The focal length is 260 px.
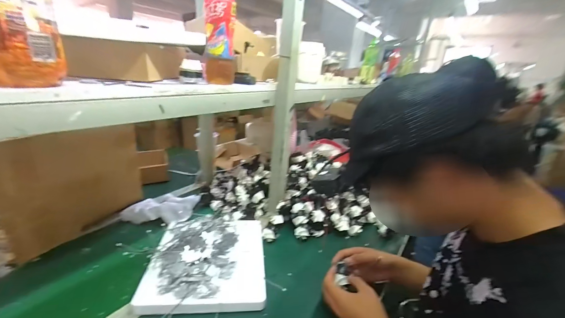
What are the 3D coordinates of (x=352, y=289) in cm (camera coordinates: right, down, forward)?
(13.8, 25.9, 51.4)

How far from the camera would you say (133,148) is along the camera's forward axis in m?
0.811

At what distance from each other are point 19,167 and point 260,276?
1.874ft

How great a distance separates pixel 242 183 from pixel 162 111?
1.450 ft

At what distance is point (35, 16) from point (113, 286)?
0.500 metres

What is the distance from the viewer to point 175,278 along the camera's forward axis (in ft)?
1.692

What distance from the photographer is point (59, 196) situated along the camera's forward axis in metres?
0.653

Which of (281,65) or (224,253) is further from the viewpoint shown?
(281,65)

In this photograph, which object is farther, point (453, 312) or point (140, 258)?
point (140, 258)

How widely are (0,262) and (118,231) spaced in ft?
0.738

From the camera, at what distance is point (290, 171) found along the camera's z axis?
865 millimetres

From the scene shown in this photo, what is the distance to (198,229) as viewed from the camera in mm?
607

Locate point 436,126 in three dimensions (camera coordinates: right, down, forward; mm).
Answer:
(203, -42, 341)

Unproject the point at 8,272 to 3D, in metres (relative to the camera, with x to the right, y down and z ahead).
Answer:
(-0.587, 0.245, 0.555)

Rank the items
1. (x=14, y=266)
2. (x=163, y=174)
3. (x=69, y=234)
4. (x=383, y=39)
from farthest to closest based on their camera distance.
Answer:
(x=383, y=39), (x=163, y=174), (x=69, y=234), (x=14, y=266)

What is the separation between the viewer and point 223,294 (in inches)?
20.52

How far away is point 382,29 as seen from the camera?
246.9cm

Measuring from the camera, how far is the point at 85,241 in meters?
0.680

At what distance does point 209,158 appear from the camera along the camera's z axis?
3.241ft

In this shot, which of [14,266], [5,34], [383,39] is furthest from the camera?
[383,39]

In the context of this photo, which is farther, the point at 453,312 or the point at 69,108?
the point at 453,312

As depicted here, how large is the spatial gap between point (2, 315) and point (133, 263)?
0.214m

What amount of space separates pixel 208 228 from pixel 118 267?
20.9 centimetres
